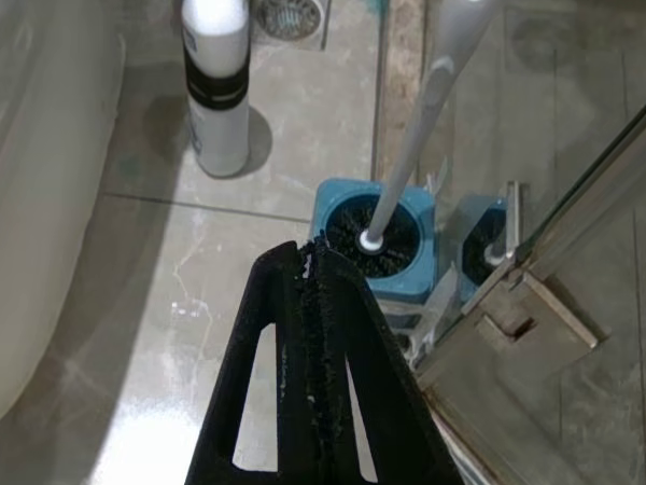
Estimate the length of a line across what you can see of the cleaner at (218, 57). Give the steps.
True size ≈ 5.8 cm
Edges: (185, 59), (249, 57)
Apparent size = √((249 − 185)² + (59 − 57)²) = 64 px
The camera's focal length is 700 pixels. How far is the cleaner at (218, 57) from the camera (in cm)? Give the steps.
Distance = focal length × true size / apparent size = 700 × 5.8 / 64 = 63.4 cm
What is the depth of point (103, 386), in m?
0.72
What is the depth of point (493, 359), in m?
0.49
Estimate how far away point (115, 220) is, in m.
0.79
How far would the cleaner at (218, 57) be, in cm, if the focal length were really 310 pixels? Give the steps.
Distance = focal length × true size / apparent size = 310 × 5.8 / 64 = 28.1 cm
